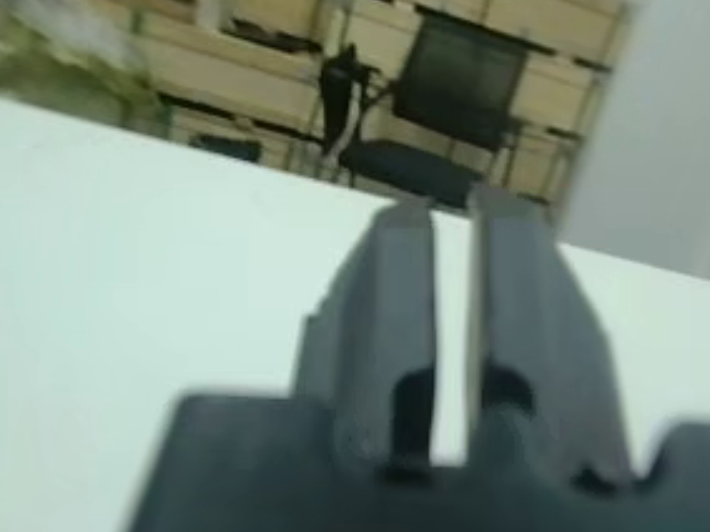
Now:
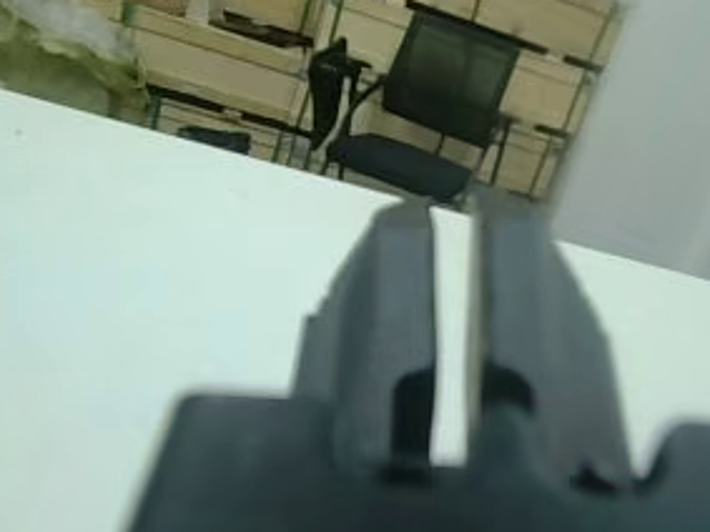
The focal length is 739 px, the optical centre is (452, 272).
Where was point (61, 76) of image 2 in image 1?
[73, 86]
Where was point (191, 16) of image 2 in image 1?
[201, 23]
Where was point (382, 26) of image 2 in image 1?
[391, 31]
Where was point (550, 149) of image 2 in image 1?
[561, 151]
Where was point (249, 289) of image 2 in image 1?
[285, 309]
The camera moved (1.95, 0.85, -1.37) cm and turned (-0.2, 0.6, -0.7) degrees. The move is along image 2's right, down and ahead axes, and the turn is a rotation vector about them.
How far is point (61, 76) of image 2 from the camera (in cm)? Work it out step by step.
Same point in image 1: (73, 86)
Lens distortion: small
Without the rotation = (73, 86) rotated by (0.2, -0.6, 0.7) degrees = (65, 78)
Shift in x = 65 − 61 = 4 px, too small to triangulate
Depth by eye ≈ 240.2 cm
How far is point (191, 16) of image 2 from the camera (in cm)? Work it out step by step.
Same point in image 1: (201, 23)
Lens distortion: small
Without the rotation = (201, 23) rotated by (0.2, -0.6, 0.7) degrees = (195, 16)
Shift in x = 195 − 191 = 4 px, too small to triangulate
Depth by eye ≈ 309.8 cm
